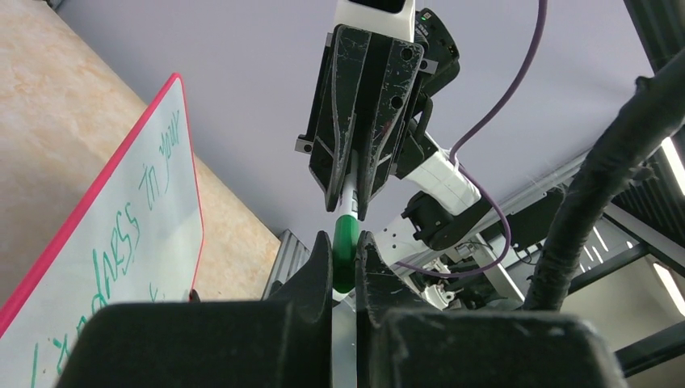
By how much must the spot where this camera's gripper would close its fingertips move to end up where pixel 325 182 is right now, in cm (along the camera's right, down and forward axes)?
(-1.5, -2.7, 8.5)

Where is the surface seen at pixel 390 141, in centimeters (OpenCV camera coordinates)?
(3.0, -3.7, 24.7)

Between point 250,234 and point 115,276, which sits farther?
point 250,234

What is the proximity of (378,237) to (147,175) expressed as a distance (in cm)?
38.2

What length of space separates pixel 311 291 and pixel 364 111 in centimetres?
16.1

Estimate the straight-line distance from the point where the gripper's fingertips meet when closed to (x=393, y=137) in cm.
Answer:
12.1

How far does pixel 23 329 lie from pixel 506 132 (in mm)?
878

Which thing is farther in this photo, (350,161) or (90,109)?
(90,109)

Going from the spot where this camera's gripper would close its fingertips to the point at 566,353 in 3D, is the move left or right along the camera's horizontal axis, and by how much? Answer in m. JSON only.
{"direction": "right", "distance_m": 0.019}

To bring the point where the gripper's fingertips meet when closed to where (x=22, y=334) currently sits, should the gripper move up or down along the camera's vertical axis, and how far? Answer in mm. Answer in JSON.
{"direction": "down", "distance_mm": 51}

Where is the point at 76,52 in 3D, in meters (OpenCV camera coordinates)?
(-0.533, -0.277, 0.677)

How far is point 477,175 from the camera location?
2.870 feet

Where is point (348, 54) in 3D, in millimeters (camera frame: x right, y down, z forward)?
(0, -90, 225)

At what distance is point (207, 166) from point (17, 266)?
1.522 ft

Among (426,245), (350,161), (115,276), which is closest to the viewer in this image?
(350,161)

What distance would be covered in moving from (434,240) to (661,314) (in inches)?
190.08

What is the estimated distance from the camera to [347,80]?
222 mm

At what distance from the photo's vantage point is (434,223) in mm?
575

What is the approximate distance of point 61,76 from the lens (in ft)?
2.005

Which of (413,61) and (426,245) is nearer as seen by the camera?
(413,61)

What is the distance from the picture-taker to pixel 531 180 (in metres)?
0.881

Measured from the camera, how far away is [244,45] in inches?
30.70

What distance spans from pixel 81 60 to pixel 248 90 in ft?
1.058

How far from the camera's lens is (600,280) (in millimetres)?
4348

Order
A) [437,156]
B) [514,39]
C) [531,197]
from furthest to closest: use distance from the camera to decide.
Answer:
[531,197], [514,39], [437,156]

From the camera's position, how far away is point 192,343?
31mm

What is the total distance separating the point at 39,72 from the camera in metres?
0.575
